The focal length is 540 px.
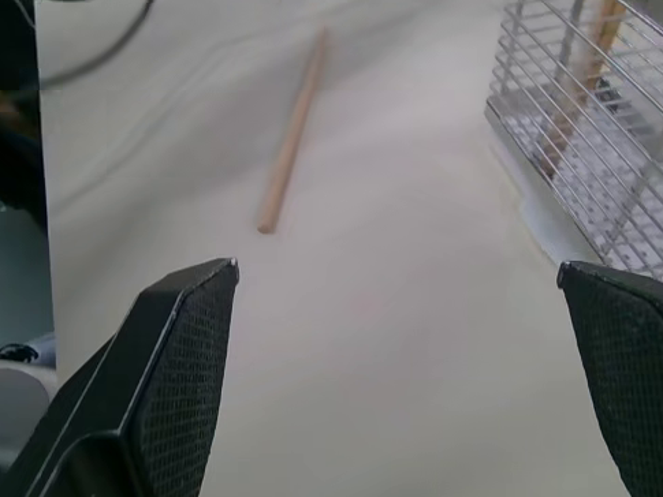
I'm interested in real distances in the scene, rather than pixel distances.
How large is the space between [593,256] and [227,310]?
0.830ft

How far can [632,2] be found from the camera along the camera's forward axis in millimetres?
220

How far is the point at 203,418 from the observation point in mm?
78

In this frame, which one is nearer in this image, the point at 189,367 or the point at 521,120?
the point at 189,367

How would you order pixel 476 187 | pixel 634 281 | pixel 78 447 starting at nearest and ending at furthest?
1. pixel 78 447
2. pixel 634 281
3. pixel 476 187

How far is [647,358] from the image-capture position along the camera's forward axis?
0.075 m

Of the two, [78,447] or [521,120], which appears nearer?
[78,447]

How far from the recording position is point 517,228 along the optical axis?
31.5 cm

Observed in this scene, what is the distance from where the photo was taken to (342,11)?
18.96 inches

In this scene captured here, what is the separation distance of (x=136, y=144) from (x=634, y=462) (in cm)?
36.7

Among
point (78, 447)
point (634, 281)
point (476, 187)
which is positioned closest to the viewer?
point (78, 447)

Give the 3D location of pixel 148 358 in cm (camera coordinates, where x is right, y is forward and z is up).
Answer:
(-2.2, 6.5, -1.3)

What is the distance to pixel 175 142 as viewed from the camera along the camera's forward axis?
377 millimetres

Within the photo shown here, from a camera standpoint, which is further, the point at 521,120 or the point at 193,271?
the point at 521,120

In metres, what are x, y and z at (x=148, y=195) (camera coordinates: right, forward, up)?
(-0.119, 0.346, 0.034)

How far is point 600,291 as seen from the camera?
0.088 meters

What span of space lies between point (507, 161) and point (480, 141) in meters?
0.029

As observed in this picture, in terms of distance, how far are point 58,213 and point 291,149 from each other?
159 mm

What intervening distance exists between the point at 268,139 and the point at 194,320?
310 millimetres

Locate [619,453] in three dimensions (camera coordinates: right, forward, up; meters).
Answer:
(0.043, 0.081, -0.031)

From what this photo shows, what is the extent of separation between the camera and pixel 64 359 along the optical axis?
28.3cm

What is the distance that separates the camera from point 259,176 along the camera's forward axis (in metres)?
0.351

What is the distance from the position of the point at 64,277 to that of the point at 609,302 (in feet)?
0.994
